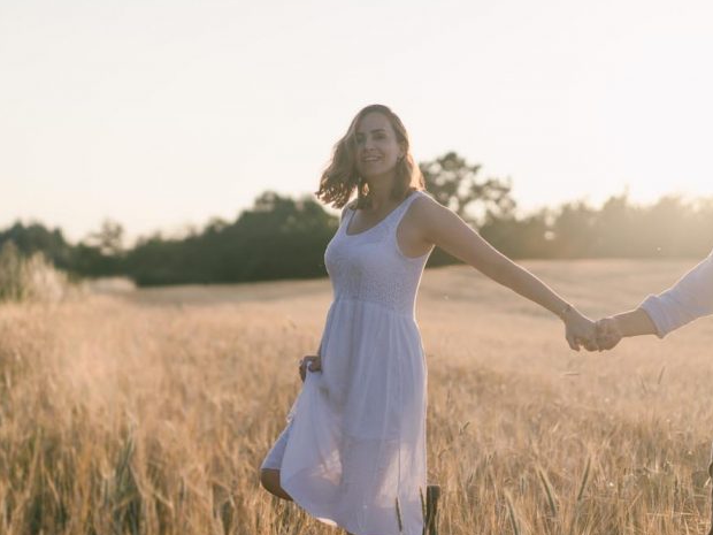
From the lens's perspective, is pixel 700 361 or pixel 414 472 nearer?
pixel 414 472

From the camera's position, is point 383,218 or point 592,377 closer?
point 383,218

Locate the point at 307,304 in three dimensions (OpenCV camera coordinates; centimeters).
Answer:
(-153, 116, 2835)

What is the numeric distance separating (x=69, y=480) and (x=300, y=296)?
30912mm

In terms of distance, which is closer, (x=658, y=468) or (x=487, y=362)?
(x=658, y=468)

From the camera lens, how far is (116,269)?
65583 mm

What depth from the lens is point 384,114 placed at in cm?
385

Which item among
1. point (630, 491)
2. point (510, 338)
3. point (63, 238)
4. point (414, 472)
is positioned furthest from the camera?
point (63, 238)

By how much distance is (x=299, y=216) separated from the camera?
6859cm

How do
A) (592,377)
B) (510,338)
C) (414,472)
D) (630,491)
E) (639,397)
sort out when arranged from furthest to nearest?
(510,338) > (592,377) > (639,397) > (630,491) > (414,472)

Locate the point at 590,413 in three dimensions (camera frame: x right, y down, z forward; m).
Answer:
(1.67, 1.04, 6.33)

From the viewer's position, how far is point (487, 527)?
386 centimetres

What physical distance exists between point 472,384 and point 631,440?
2724 mm

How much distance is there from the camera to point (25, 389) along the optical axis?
772 centimetres

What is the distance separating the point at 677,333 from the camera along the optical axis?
16.2 metres

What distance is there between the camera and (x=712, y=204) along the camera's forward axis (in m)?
43.4

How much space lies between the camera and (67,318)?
53.5 ft

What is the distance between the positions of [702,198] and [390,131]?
1740 inches

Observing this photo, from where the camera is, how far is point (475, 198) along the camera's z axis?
203 feet

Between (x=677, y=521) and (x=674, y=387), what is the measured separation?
350 cm

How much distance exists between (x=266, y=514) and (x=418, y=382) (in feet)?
3.61

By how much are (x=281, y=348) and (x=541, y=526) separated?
311 inches

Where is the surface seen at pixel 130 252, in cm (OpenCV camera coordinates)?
(-1642, -111, 6601)
